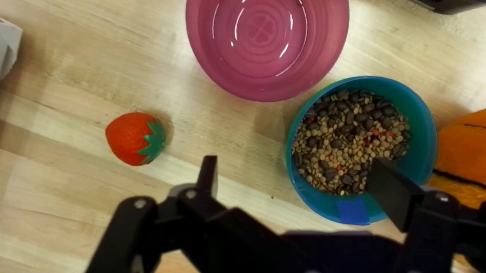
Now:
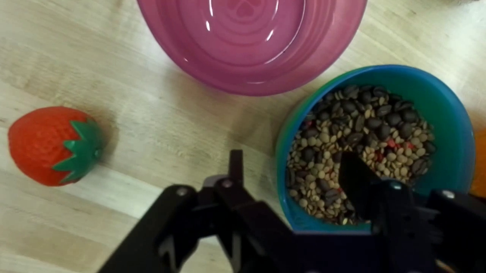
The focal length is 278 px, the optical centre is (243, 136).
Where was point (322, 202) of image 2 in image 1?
[324, 178]
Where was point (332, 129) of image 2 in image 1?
[329, 123]
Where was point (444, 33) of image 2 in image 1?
[423, 43]
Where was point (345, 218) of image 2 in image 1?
[342, 190]
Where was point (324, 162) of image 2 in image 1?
[324, 147]
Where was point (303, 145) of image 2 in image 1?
[307, 135]
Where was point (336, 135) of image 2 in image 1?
[333, 127]
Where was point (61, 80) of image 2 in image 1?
[135, 94]
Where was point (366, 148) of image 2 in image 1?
[356, 136]
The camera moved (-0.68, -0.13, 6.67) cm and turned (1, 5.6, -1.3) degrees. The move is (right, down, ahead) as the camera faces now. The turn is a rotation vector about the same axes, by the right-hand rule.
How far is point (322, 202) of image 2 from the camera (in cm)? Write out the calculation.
In image 1: (324, 178)
Lens distortion: small
With the camera's turn undone = (324, 178) rotated by (-1, -5.6, 1.3) degrees = (294, 183)
Shift in x = 294 - 322 = -28 px
Pixels from centre = 294 - 243 = 51 px
Depth = (focal length * move right - pixels from centre * move ahead) / shift = (278 * (-0.68) - 51 * 6.67) / (-28) = (-189.04 - 340.17) / (-28) = -529.21 / (-28) = 18.9 cm
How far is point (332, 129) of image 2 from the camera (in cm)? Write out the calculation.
In image 1: (329, 123)
Lens distortion: small
With the camera's turn undone = (329, 123) rotated by (-1, -5.6, 1.3) degrees = (300, 130)
Shift in x = 300 - 332 = -32 px
Pixels from centre = 300 - 243 = 57 px
Depth = (focal length * move right - pixels from centre * move ahead) / shift = (278 * (-0.68) - 57 * 6.67) / (-32) = (-189.04 - 380.19) / (-32) = -569.23 / (-32) = 17.8 cm
